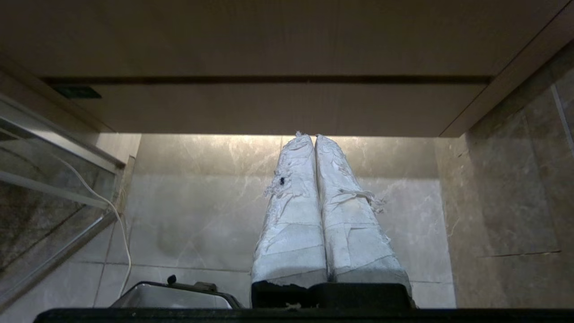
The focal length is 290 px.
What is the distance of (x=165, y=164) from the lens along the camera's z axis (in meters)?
1.056

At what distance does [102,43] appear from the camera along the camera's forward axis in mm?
519

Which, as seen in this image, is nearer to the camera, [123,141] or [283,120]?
[283,120]

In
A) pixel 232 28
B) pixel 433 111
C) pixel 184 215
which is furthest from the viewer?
pixel 184 215

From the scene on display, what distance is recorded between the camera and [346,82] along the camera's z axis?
59.5cm

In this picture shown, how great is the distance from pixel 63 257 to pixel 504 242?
126.3 centimetres

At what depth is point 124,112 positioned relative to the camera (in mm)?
757

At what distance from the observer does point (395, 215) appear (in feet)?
3.032

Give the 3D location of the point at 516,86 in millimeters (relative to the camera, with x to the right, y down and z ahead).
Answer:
(466, -153, 587)

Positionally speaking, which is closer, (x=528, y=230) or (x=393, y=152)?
(x=528, y=230)

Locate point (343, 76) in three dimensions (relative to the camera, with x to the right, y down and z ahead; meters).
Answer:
(0.109, -0.170, 0.579)

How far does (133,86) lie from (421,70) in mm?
609

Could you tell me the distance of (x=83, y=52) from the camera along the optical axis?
54.5 centimetres

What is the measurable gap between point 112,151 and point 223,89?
0.545 m

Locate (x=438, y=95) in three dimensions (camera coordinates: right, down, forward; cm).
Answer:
(32.5, -14.2, 62.3)

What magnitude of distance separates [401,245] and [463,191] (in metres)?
0.242

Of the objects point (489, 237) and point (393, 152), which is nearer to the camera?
point (489, 237)

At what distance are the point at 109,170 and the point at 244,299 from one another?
24.43 inches

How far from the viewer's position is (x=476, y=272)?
2.423ft

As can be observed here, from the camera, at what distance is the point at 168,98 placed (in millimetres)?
683

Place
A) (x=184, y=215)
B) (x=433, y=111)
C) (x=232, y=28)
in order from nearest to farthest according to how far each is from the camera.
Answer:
1. (x=232, y=28)
2. (x=433, y=111)
3. (x=184, y=215)

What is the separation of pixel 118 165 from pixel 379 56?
36.51 inches

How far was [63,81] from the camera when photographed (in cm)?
64.0
